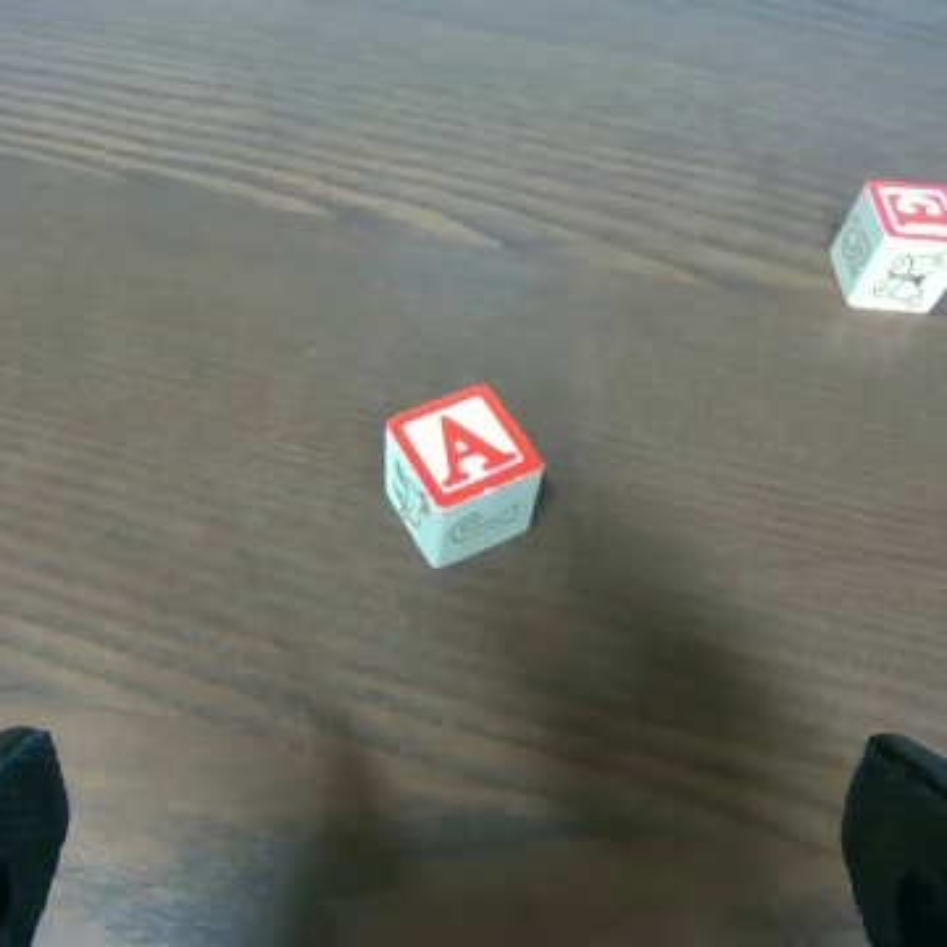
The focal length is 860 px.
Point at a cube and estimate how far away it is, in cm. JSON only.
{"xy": [461, 477], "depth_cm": 20.4}
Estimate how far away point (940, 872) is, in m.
0.077
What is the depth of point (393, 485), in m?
0.224
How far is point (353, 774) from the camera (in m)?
0.194
